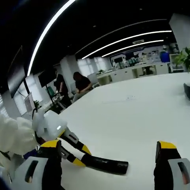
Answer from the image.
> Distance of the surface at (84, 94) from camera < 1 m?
no
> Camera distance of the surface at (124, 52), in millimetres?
4462 mm.
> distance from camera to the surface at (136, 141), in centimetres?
Approximately 21.2 cm.
